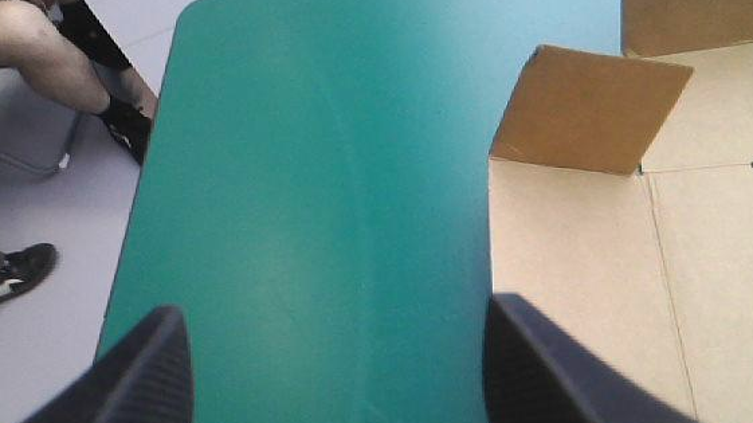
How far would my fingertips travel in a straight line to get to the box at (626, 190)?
34.7 cm

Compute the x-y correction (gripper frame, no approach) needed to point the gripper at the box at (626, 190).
18.5 cm right; 8.4 cm down

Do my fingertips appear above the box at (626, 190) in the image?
no

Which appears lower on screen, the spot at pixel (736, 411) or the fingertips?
the spot at pixel (736, 411)

